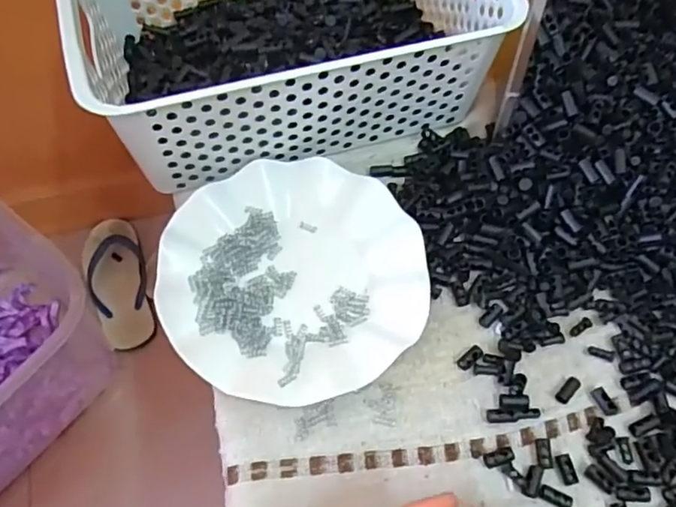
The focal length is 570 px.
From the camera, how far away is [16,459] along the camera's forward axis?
0.79 meters

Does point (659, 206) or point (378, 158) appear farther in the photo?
point (378, 158)

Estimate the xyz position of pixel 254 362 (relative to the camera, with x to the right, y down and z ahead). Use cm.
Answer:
(-5.5, 7.2, 37.6)

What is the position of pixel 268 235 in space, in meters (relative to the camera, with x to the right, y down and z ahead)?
(-0.052, -0.014, 0.426)

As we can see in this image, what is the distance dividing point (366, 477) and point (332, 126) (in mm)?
249

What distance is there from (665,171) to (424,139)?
0.579ft

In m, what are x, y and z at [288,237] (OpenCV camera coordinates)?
(-0.037, -0.012, 0.428)

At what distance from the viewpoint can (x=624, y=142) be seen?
1.343 ft

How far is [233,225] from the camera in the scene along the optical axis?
42.6cm

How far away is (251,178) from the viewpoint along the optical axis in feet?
1.43

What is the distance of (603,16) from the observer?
438 millimetres

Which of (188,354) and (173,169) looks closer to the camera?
(188,354)

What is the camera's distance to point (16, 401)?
817mm

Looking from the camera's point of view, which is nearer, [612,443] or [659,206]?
[612,443]

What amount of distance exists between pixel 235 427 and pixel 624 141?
1.102ft

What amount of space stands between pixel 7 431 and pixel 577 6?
0.85 m

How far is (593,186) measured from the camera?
41.4 cm

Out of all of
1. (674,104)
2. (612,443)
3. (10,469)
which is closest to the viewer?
(612,443)

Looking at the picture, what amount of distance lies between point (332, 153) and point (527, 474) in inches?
10.68

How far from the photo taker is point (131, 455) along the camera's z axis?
32.81 inches

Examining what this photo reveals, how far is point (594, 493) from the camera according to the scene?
1.152ft

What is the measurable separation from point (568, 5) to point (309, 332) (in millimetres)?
300

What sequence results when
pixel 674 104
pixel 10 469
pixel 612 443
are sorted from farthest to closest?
1. pixel 10 469
2. pixel 674 104
3. pixel 612 443
